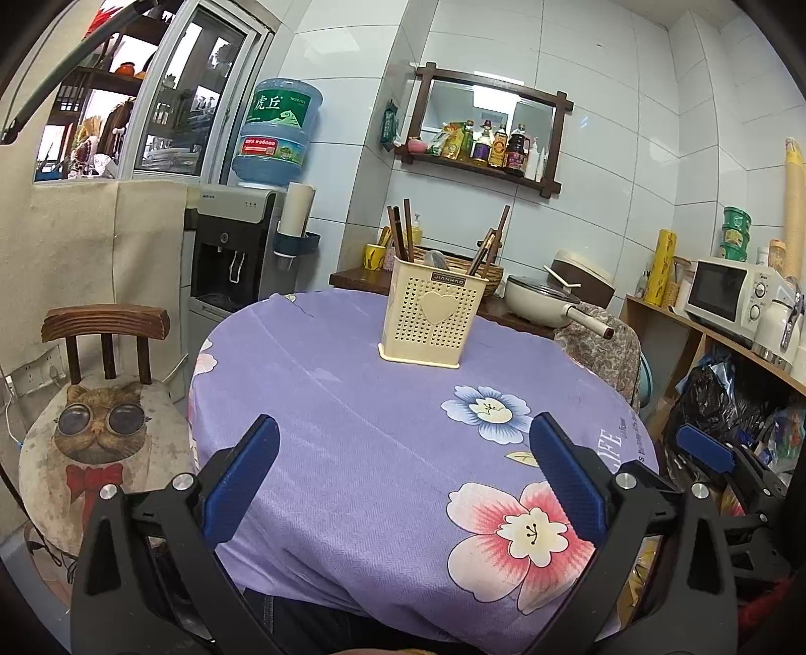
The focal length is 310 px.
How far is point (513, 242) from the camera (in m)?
1.345
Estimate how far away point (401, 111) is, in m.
1.202
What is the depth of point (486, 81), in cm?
110.5
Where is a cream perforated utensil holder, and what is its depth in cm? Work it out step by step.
Position in the image: (432, 306)
Endpoints: (419, 363), (441, 269)
Size in the image = sqrt((441 - 419)**2 + (363 - 269)**2) = 97 px
Real size ~ 15.3 cm
Distance from the camera = focal length * real size / size in the image = 310 * 15.3 / 97 = 48.9 cm
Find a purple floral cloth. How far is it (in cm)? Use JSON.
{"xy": [407, 506], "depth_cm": 22.0}
